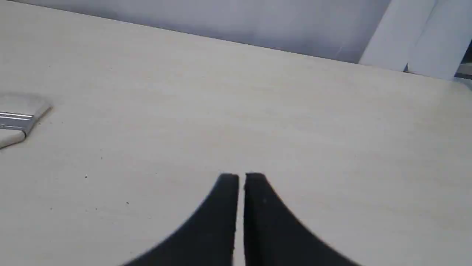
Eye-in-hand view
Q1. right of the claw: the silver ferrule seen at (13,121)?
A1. nope

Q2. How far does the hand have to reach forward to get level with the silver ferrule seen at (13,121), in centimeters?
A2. 24.1 centimeters

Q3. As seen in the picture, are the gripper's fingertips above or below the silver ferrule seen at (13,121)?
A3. below

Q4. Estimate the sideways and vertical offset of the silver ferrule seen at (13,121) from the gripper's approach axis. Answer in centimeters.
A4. left: 25.3 centimeters; down: 6.3 centimeters

